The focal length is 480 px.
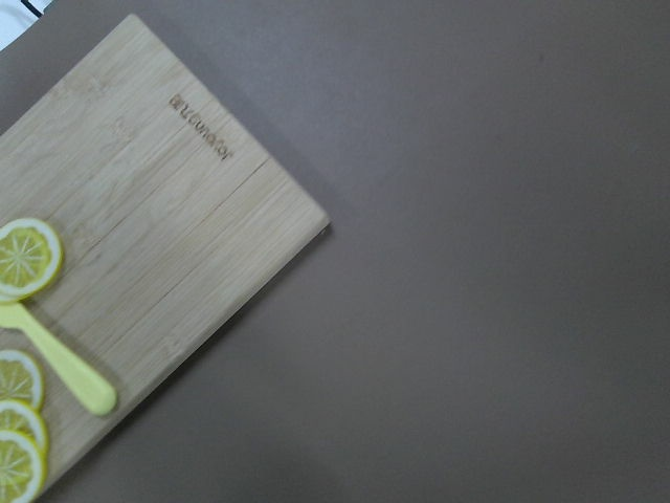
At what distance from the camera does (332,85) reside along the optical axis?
37.8 centimetres

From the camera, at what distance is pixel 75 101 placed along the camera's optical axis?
38.4 centimetres

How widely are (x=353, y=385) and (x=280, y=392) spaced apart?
0.175 feet

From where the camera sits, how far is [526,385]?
33.1 cm

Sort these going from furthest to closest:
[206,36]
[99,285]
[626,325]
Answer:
[206,36] > [99,285] > [626,325]

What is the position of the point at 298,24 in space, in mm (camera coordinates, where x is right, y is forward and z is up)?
(-30, 389, 181)

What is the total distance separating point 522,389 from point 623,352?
0.072 metres

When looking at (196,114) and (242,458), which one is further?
(196,114)

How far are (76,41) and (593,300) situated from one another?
453 mm

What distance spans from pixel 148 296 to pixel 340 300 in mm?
141

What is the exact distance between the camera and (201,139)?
0.366 meters

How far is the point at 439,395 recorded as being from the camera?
33.6 centimetres

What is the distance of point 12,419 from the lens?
341 mm

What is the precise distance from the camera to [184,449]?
35.0cm

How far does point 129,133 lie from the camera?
0.374 meters

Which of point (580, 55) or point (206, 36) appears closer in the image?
point (580, 55)

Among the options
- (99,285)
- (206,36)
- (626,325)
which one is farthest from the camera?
(206,36)

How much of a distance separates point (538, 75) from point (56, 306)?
39.8 cm

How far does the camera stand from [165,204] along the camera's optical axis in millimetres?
362

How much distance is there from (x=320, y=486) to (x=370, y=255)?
0.166m

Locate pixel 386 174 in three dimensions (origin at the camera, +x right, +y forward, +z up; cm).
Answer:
(3.8, 36.3, 5.7)

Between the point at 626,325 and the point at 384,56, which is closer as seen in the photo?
the point at 626,325

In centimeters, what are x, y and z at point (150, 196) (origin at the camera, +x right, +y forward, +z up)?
(-14.0, 36.5, 4.0)
